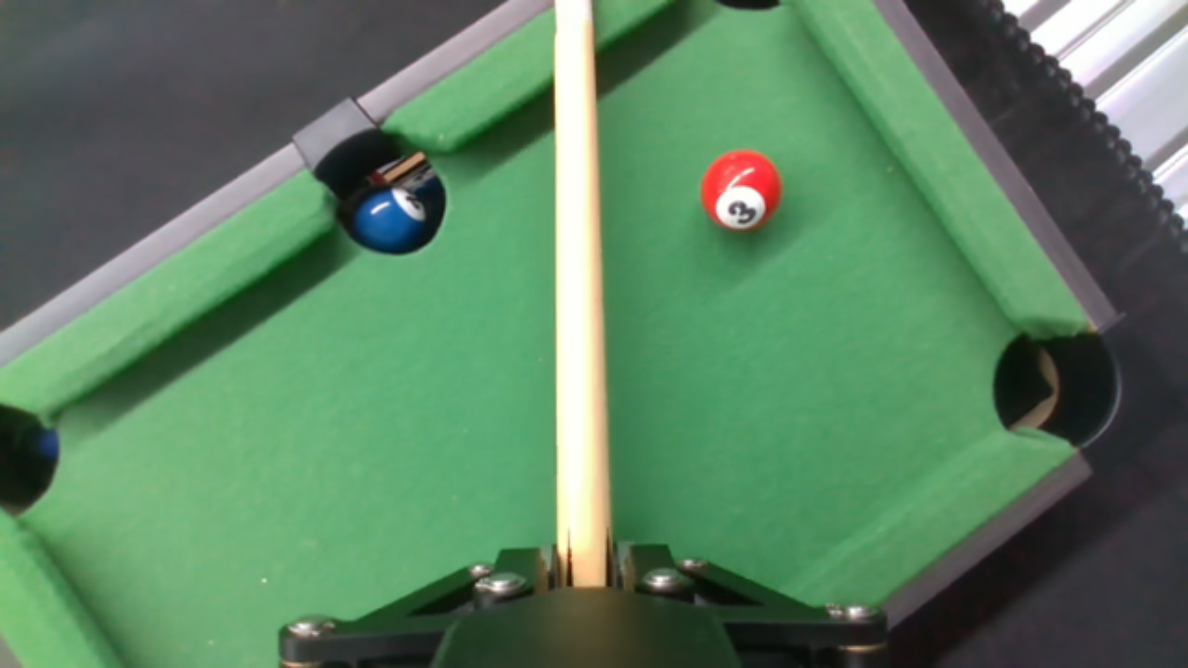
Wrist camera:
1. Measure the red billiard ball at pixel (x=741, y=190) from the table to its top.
approximately 0.023 meters
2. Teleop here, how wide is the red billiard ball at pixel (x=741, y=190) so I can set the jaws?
approximately 0.024 meters
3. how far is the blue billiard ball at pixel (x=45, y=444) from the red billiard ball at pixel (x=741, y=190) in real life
approximately 0.244 meters
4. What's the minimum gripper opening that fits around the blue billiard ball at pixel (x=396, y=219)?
approximately 0.025 meters
